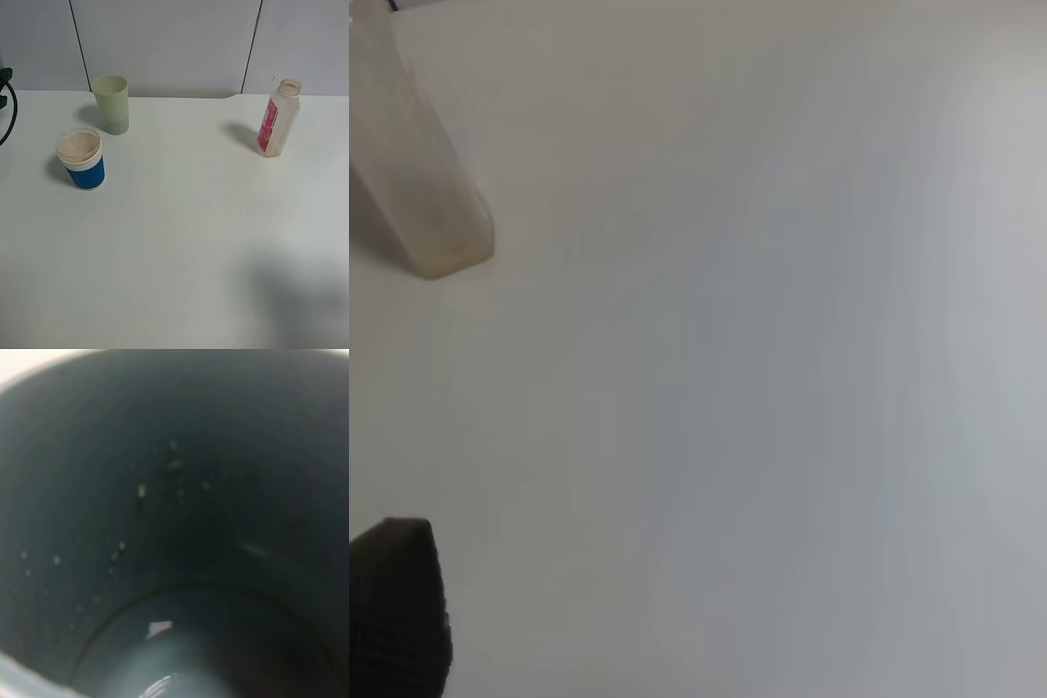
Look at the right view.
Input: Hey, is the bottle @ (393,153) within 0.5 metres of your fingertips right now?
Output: yes
